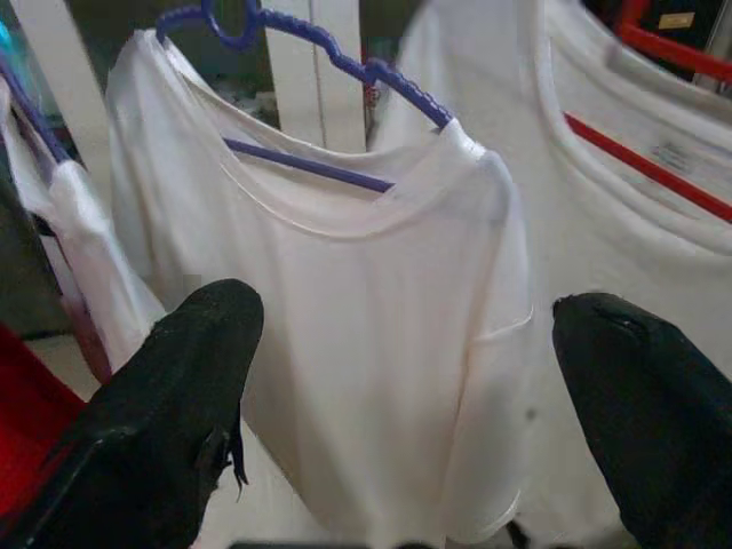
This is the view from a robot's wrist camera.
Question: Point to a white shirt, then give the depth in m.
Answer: 378,297, 0.304 m

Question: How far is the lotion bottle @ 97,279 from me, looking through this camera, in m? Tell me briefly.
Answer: This image doesn't seem to have a lotion bottle in it.

